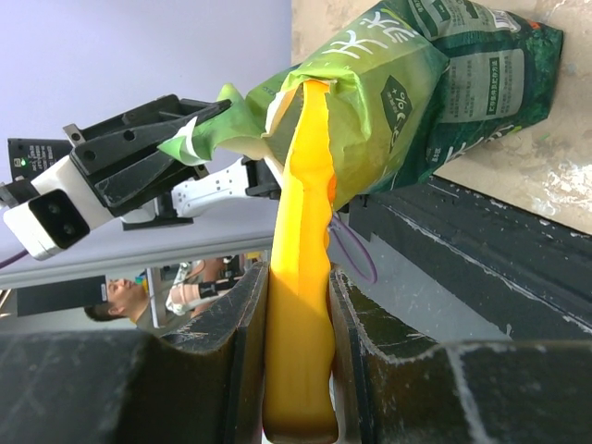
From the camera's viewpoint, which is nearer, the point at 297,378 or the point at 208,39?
the point at 297,378

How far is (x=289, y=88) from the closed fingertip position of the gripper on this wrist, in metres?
0.117

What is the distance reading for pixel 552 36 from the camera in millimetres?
249

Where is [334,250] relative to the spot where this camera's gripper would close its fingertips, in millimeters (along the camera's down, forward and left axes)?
(22, 500, -57)

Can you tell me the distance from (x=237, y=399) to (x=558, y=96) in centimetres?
30.7

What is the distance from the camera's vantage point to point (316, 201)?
154mm

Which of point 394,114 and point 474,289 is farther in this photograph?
point 474,289

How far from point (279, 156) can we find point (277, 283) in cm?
12.7

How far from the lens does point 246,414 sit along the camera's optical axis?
75mm

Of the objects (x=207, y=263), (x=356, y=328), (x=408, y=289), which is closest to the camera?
(x=356, y=328)

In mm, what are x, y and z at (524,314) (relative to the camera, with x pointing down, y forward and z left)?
(74, 303, -187)

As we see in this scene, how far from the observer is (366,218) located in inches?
20.90

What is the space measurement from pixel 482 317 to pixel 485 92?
21.4 centimetres

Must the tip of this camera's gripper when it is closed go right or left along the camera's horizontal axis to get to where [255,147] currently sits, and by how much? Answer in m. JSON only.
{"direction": "left", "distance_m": 0.029}

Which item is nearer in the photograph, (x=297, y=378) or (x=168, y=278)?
(x=297, y=378)

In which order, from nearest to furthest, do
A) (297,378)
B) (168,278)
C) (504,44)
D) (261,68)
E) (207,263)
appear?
1. (297,378)
2. (504,44)
3. (261,68)
4. (207,263)
5. (168,278)

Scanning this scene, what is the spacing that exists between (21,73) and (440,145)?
28.29 inches

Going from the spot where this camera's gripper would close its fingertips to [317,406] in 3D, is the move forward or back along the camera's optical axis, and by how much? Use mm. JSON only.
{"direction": "back", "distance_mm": 50}

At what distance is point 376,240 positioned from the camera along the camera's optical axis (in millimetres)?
513

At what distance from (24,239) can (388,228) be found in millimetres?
384

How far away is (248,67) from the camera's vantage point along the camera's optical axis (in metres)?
0.746

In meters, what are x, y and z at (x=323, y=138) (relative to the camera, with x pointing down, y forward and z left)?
(-0.043, 0.177, -0.010)

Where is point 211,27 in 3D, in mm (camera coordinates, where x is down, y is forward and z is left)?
(-386, 695, 177)

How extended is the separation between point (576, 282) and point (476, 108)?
0.149 m

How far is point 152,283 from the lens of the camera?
1.137m

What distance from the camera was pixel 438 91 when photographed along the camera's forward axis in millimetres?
230

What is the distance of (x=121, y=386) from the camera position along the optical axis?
3.2cm
